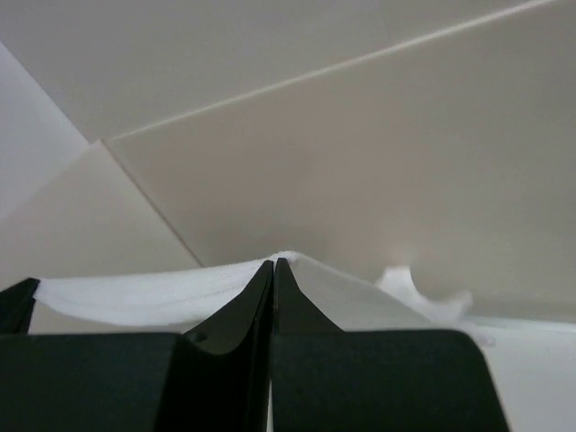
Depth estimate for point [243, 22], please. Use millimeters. 503mm from the camera.
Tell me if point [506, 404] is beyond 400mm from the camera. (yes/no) yes
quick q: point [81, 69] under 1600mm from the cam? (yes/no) yes
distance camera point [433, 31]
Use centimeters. It's 41.3cm away.
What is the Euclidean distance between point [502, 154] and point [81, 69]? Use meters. About 0.735m.
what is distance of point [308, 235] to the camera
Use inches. I'd estimate 29.1in.
